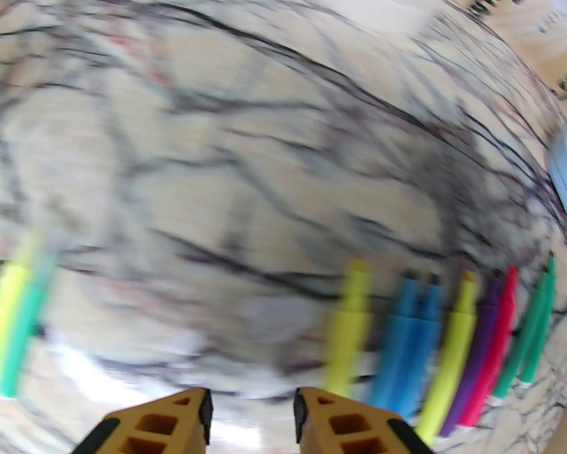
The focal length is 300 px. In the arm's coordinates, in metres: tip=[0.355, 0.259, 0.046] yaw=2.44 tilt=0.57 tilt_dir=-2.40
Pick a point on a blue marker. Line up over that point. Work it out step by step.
Blue marker: at (404, 397)
Where the gripper would land: (252, 339)
Gap right in the picture ≈ 0.081 m
Gap up in the picture ≈ -0.040 m
Picture right, in the arm's axes = (cos(yaw), sin(yaw)) = (cos(2.44), sin(2.44)) = (-0.764, 0.645)
Picture up, in the arm's axes = (-sin(yaw), cos(yaw)) = (-0.645, -0.764)
Move = gap right · picture right + gap up · picture up = 0.081 · (-0.764, 0.645) + (-0.040) · (-0.645, -0.764) = (-0.036, 0.083) m
New position = tip + move = (0.355, 0.259) + (-0.036, 0.083) = (0.319, 0.342) m
Distance to move = √((-0.036)² + 0.083²) = 0.090 m
Lined up already (within 0.02 m)? 0.090 ≥ 0.02, so no
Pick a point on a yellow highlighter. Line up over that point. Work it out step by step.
Yellow highlighter: at (463, 315)
Where the gripper would land: (252, 339)
Gap right in the picture ≈ 0.121 m
Gap up in the picture ≈ 0.002 m
Picture right, in the arm's axes = (cos(yaw), sin(yaw)) = (cos(2.44), sin(2.44)) = (-0.764, 0.645)
Picture up, in the arm's axes = (-sin(yaw), cos(yaw)) = (-0.645, -0.764)
Move = gap right · picture right + gap up · picture up = 0.121 · (-0.764, 0.645) + 0.002 · (-0.645, -0.764) = (-0.094, 0.077) m
New position = tip + move = (0.355, 0.259) + (-0.094, 0.077) = (0.261, 0.336) m
Distance to move = √((-0.094)² + 0.077²) = 0.122 m
Lined up already (within 0.02 m)? 0.122 ≥ 0.02, so no
